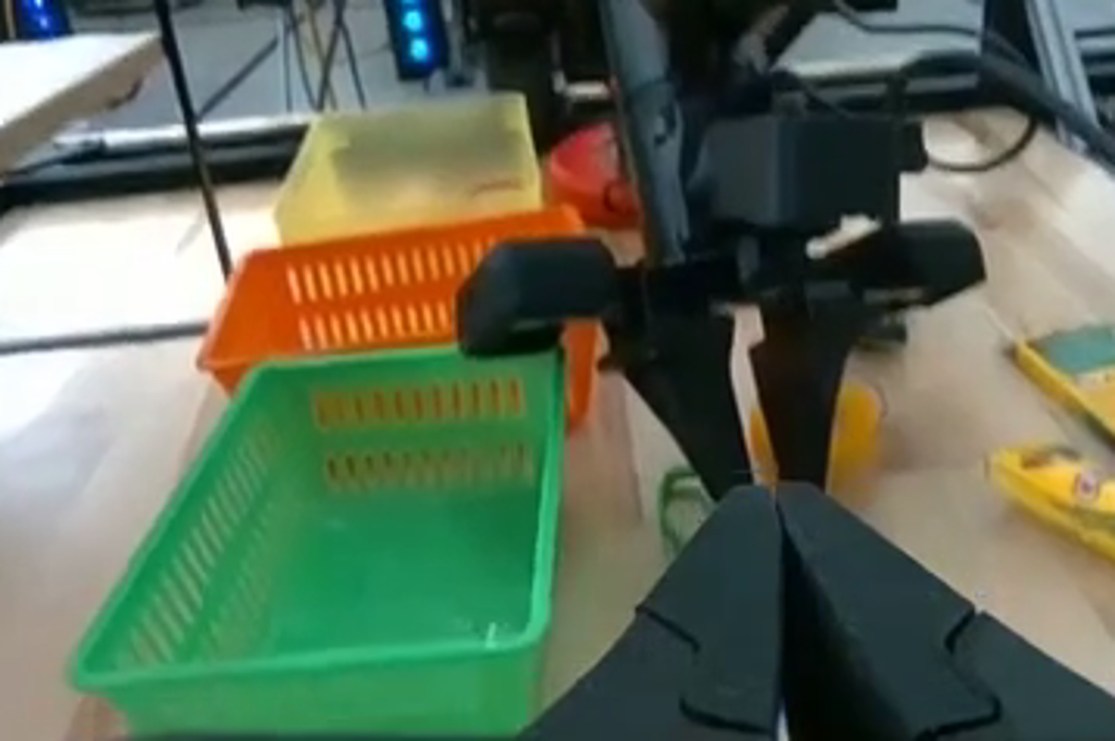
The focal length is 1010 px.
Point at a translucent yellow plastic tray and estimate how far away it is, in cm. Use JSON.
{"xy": [431, 163], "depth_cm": 64.3}
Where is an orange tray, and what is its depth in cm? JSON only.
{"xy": [341, 294], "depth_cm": 46.0}
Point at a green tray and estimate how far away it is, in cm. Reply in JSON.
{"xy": [325, 605], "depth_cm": 33.0}
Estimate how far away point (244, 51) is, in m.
4.27
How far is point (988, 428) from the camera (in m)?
0.40
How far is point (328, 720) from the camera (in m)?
0.23
